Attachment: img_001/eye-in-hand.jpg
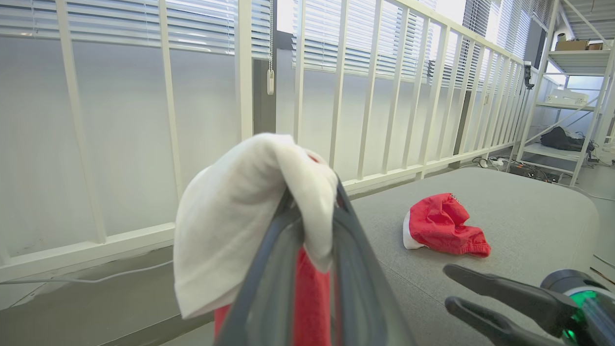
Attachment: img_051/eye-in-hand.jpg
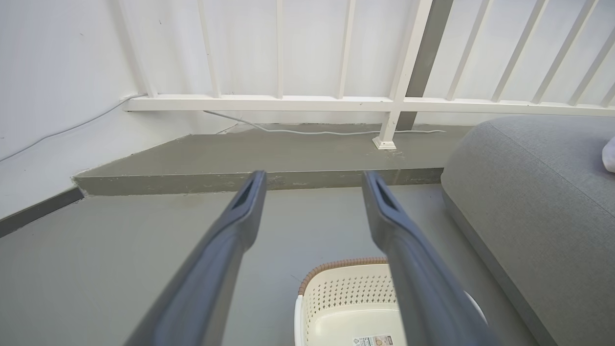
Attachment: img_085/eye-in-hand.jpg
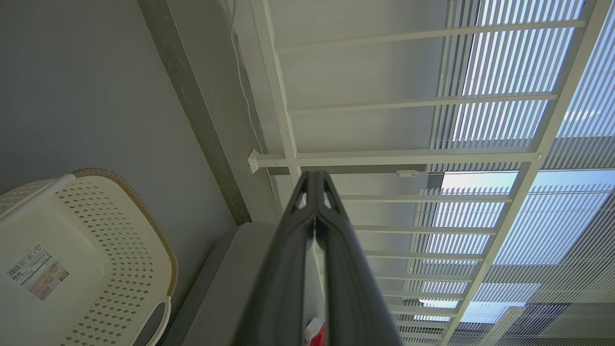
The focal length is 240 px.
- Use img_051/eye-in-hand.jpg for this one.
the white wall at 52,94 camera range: 52.3 cm
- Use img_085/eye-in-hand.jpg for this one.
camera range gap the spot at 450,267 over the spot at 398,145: 17.8 cm
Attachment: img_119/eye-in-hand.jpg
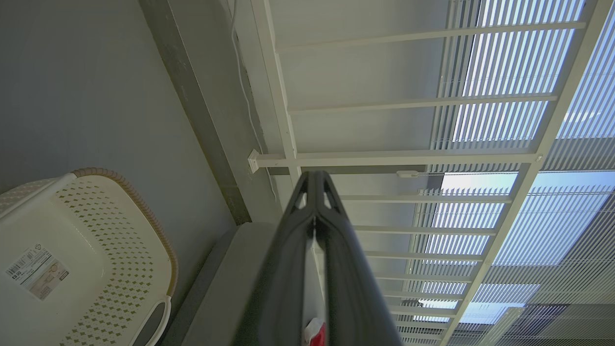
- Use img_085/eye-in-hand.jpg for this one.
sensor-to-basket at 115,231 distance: 40.7 cm
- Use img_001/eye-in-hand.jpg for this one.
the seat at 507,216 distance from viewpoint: 61.6 cm
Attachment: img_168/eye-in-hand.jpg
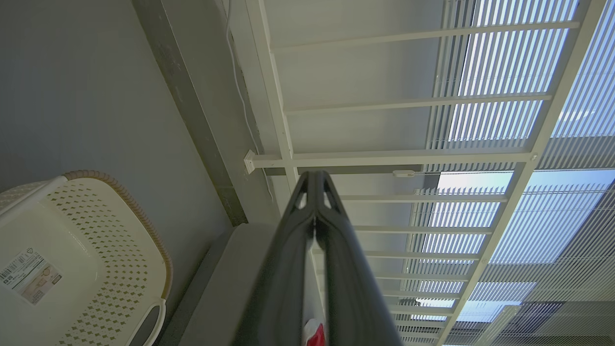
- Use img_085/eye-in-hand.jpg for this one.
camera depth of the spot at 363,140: 105.9 cm
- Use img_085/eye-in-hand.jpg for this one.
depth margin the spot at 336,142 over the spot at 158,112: 52.6 cm
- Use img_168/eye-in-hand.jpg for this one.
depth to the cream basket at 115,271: 43.7 cm
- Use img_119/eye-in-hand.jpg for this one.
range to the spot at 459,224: 105.8 cm
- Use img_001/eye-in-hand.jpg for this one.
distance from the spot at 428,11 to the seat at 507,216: 101.7 cm
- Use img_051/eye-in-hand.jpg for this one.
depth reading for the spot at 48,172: 58.9 cm
